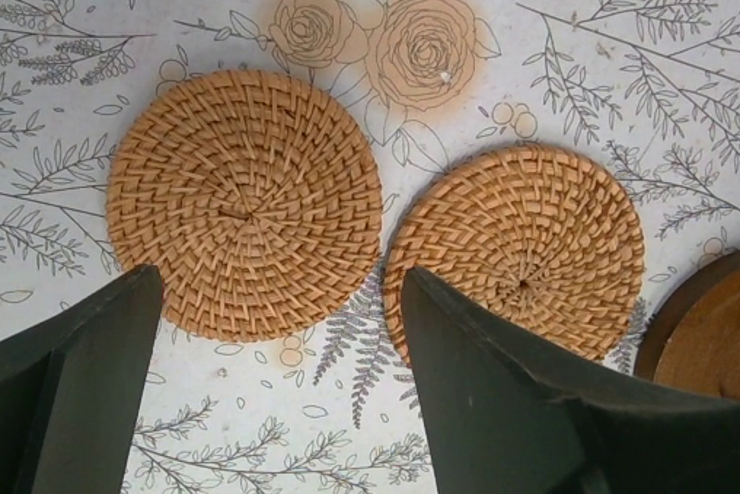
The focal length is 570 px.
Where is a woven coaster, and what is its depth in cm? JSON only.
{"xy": [246, 184], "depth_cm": 19.6}
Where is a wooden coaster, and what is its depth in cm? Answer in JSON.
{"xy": [699, 341], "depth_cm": 23.2}
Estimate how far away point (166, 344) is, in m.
0.214
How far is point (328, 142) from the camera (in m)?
0.195
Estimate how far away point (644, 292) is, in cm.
23.3
